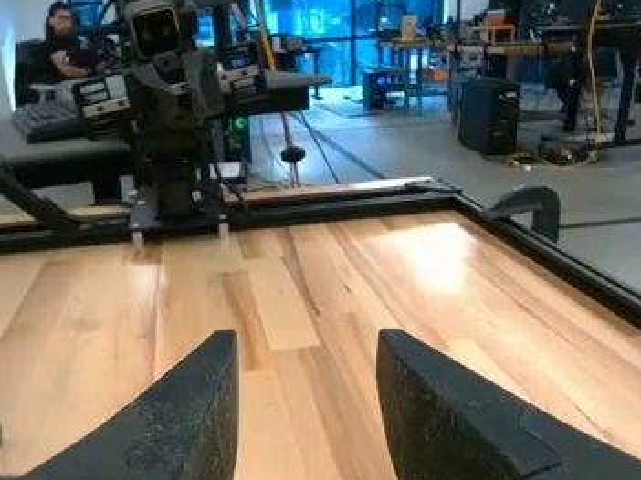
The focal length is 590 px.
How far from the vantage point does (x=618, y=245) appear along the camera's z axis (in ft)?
10.323

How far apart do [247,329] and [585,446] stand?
0.455m

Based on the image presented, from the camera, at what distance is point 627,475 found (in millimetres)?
61

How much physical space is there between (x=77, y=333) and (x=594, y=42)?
495.8cm

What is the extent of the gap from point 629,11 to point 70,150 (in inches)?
188.05

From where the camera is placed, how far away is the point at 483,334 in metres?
0.496

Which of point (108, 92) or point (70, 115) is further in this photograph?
point (70, 115)

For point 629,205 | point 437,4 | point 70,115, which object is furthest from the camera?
point 437,4

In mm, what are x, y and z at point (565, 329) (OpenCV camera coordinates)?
(197, 73, 505)

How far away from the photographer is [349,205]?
0.803m

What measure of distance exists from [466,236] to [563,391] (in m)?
0.319

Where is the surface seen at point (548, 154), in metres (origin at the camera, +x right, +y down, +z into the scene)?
(1.765, -0.667, 4.862)

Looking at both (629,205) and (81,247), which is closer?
(81,247)

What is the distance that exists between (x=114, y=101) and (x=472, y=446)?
0.543m

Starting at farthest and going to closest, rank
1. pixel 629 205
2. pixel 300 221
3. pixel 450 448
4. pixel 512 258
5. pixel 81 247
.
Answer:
pixel 629 205 > pixel 300 221 > pixel 81 247 > pixel 512 258 > pixel 450 448

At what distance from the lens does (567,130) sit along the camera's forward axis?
5268 mm

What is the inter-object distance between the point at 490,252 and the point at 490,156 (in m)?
4.559

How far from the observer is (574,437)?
2.72 inches

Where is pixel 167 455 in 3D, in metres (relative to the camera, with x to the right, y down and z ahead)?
(-0.016, 0.022, 0.060)

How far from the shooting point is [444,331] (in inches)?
19.80

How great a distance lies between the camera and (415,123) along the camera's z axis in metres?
6.316

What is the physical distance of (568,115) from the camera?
5.195 meters

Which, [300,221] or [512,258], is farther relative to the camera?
[300,221]
